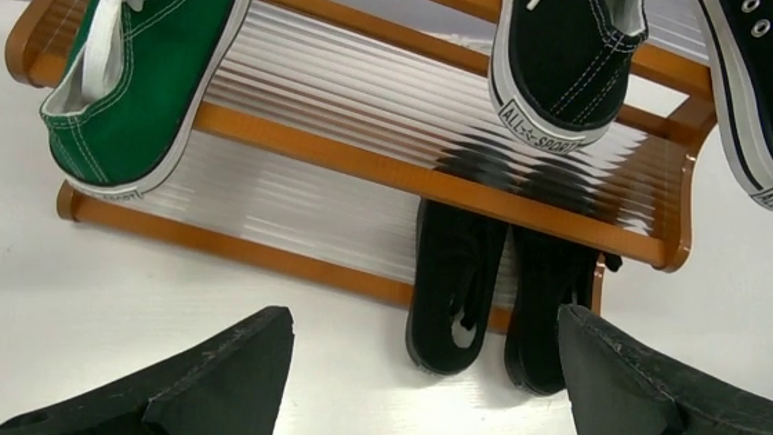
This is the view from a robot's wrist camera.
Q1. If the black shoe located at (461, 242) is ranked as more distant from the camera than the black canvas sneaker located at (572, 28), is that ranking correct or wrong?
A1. Correct

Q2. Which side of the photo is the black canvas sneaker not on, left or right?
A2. Left

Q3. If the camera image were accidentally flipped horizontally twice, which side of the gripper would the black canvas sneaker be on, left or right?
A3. Right

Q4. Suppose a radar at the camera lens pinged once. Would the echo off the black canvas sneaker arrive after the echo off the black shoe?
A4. No

